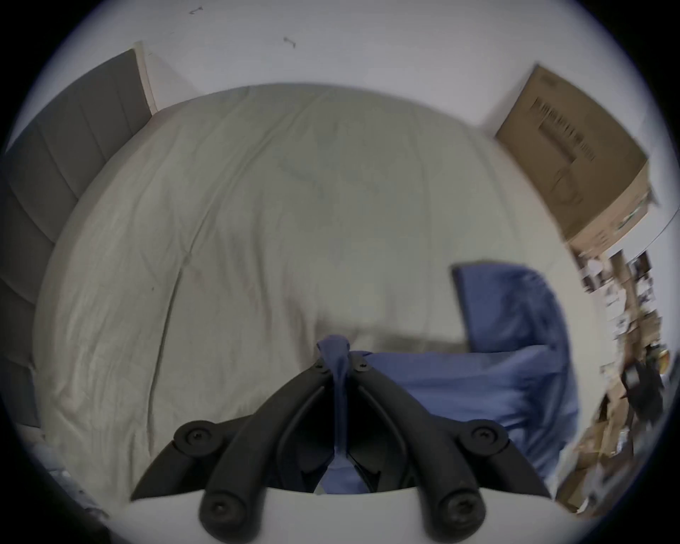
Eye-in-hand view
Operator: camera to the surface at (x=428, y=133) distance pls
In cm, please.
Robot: 39.6cm.
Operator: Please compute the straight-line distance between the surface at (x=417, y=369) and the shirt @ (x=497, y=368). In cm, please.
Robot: 11.8cm.
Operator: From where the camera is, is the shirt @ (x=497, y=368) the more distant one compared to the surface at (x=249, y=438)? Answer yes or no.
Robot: Yes.
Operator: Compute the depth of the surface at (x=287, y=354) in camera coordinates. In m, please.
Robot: 0.159m.
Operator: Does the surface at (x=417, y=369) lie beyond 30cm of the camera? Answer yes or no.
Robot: No.
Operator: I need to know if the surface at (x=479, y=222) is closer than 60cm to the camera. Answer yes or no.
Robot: Yes.
